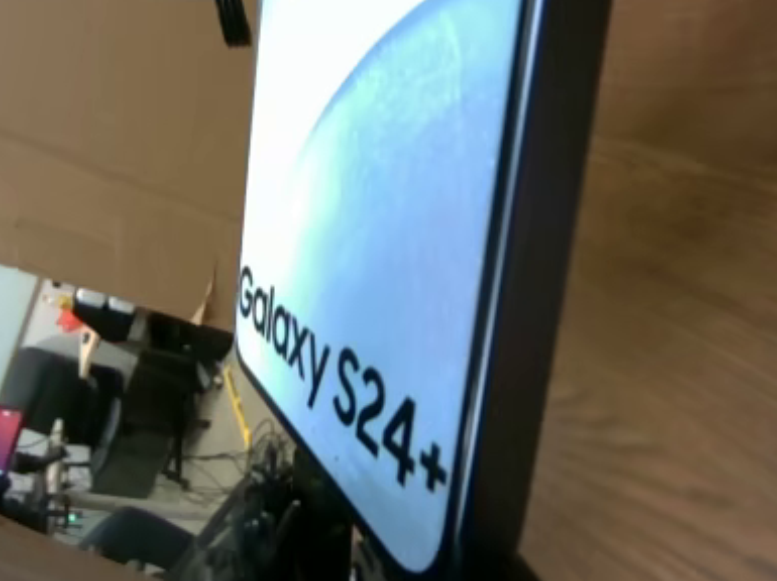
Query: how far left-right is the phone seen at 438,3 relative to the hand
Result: Right by 0.007 metres.
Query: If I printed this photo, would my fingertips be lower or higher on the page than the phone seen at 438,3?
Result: Lower.
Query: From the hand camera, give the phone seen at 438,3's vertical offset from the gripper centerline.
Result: Up by 0.068 metres.
